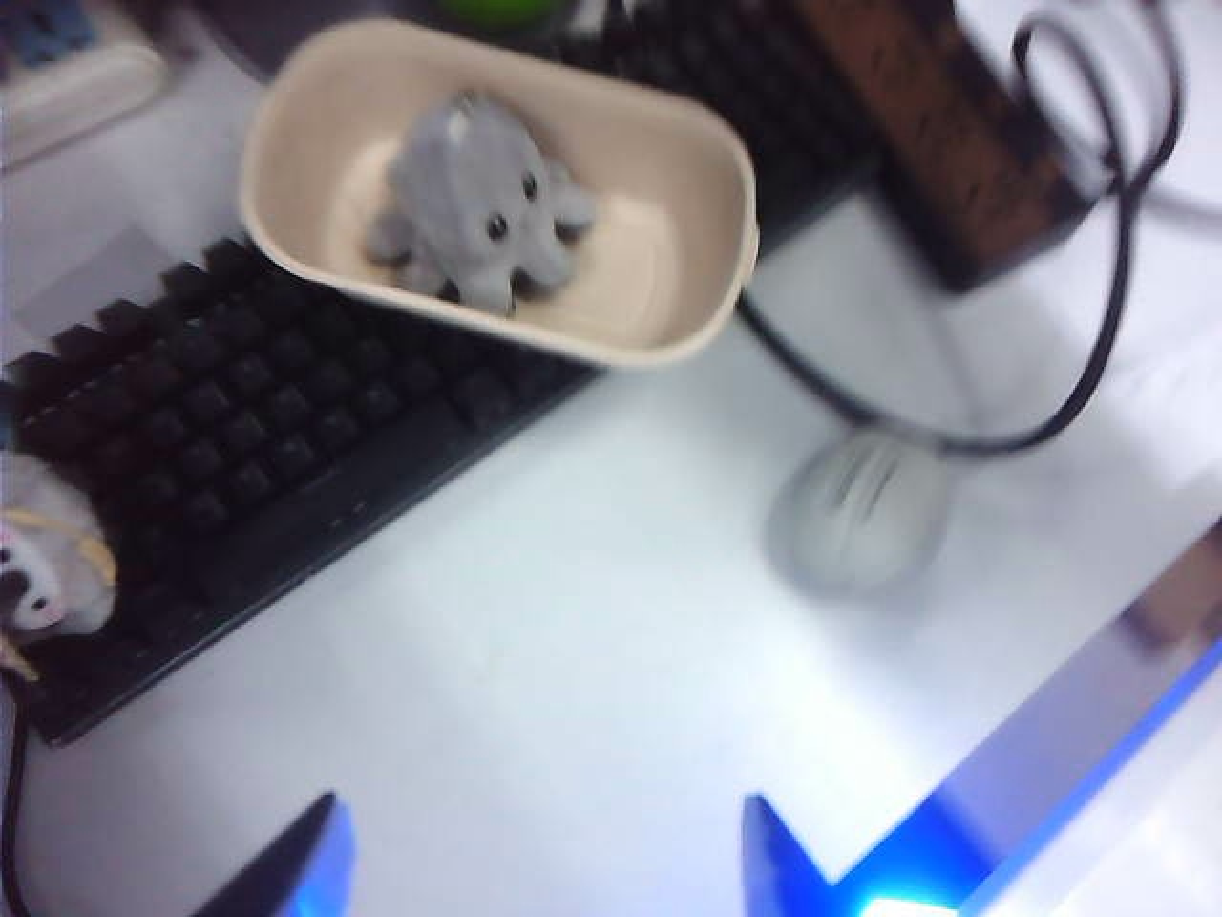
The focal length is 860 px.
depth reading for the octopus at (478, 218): 317 mm.
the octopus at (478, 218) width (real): 72 mm.
